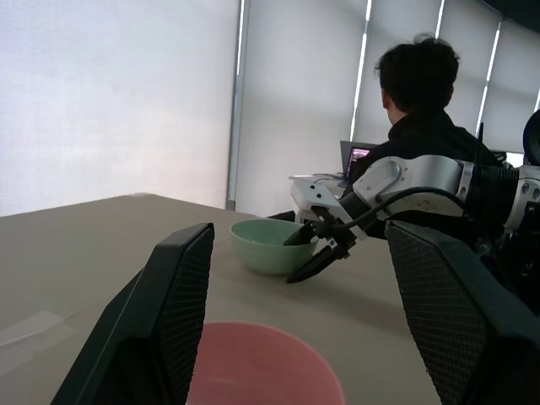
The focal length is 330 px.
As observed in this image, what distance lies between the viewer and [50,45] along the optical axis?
89.1 centimetres

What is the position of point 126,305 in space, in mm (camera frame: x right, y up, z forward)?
(-28, -20, 64)

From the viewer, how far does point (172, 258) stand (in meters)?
0.074

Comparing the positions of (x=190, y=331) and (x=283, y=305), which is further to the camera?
(x=283, y=305)

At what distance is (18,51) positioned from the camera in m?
0.829

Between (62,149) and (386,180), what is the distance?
99.3cm

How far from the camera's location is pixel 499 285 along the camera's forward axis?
0.065 metres

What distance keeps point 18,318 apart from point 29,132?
2.548ft

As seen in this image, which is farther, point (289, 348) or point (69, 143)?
point (69, 143)

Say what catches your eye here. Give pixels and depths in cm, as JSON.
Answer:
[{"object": "person", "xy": [427, 109], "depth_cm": 93.3}]

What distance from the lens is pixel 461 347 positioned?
0.213ft

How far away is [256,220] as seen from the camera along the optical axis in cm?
56.0

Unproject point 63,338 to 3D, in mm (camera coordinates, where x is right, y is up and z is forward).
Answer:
(-189, -124, 300)

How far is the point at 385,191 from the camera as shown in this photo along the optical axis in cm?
36.5

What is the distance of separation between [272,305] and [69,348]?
20.6 centimetres

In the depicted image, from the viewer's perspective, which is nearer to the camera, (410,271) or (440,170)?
(410,271)

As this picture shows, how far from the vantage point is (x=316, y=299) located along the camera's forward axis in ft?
1.349

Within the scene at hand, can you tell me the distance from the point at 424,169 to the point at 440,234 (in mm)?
292
